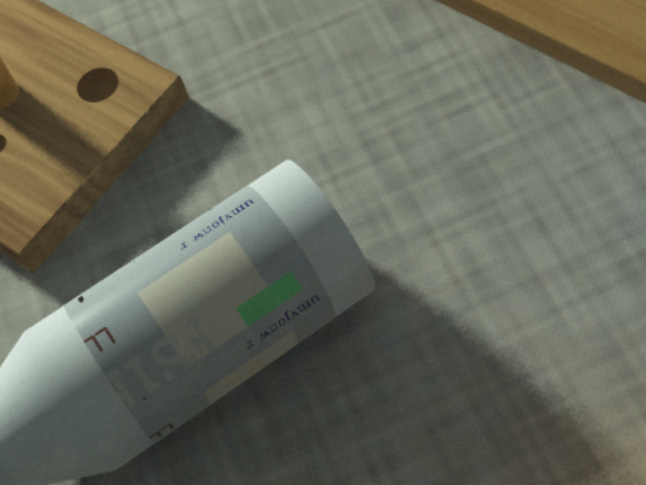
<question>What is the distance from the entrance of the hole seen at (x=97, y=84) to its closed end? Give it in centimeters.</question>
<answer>0.7 centimeters.</answer>
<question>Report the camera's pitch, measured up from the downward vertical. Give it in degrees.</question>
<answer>30°.</answer>
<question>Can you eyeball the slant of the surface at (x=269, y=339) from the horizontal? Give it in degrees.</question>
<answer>77°.</answer>
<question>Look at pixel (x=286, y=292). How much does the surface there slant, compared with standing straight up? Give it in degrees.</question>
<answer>39°.</answer>
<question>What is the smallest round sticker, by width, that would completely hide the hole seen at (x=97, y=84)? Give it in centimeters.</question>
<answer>1.6 centimeters.</answer>
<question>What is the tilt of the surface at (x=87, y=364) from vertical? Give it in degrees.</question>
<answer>74°.</answer>
